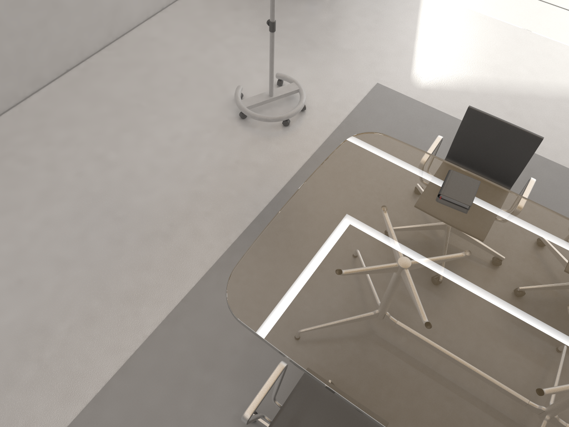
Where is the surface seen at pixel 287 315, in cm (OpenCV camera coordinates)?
(1, 42, 204)

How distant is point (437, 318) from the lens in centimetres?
205

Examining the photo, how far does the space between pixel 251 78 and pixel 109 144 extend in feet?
4.13

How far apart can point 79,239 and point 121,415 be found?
3.72ft

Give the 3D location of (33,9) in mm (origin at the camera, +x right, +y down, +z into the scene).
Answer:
(-1780, -1445, 3495)

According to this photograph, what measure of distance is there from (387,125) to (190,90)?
1.57 m

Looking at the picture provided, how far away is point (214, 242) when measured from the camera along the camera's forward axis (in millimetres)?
3085

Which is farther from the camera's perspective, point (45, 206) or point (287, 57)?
point (287, 57)

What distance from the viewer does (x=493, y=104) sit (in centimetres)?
394

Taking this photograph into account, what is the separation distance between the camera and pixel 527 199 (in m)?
2.44

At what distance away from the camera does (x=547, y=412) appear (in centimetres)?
185

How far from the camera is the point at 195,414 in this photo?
8.14ft

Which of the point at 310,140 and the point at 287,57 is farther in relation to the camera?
the point at 287,57

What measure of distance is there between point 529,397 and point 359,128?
7.59 ft

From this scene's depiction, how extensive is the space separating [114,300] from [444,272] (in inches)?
71.7

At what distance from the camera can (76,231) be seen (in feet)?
10.2

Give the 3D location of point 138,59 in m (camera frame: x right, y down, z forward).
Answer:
(-1.22, -1.28, 4.11)

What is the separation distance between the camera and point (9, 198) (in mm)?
3231

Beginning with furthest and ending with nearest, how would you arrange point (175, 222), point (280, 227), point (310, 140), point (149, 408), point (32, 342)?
point (310, 140) → point (175, 222) → point (32, 342) → point (149, 408) → point (280, 227)

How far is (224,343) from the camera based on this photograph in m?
2.70

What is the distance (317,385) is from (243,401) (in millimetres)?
545

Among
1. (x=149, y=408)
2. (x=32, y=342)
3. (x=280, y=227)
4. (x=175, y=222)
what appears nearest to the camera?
(x=280, y=227)

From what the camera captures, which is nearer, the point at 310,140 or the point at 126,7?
the point at 310,140
